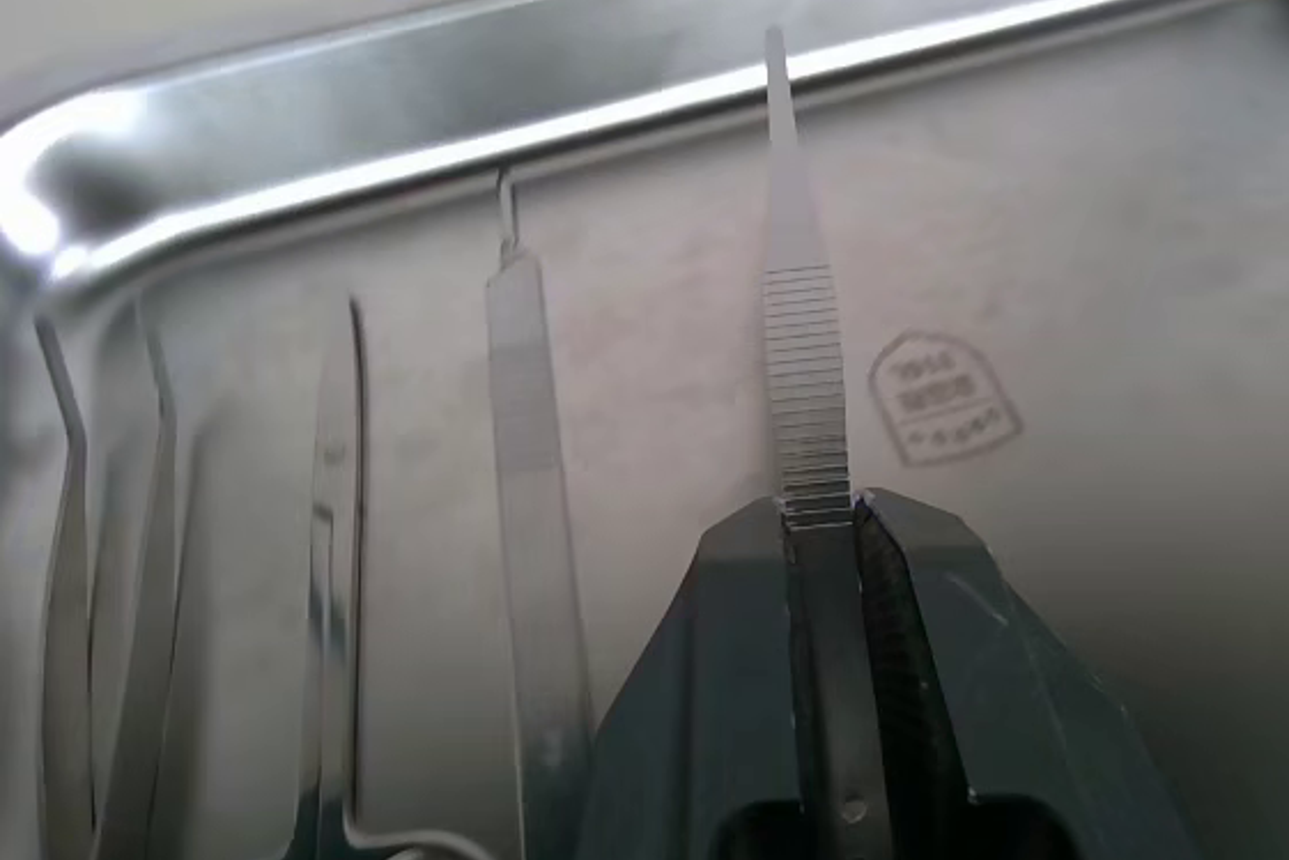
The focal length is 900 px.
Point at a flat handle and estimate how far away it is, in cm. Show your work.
Position in the image: (534, 481)
Endpoints: (503, 554), (574, 550)
Size in the image = √((574 − 503)² + (554 − 550)²) = 71 px
Actual size ≈ 1.0 cm
Depth = focal length × actual size / size in the image = 900 × 1.0 / 71 = 12.7 cm
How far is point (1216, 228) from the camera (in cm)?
15.2
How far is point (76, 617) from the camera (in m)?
0.121
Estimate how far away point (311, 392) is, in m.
0.145
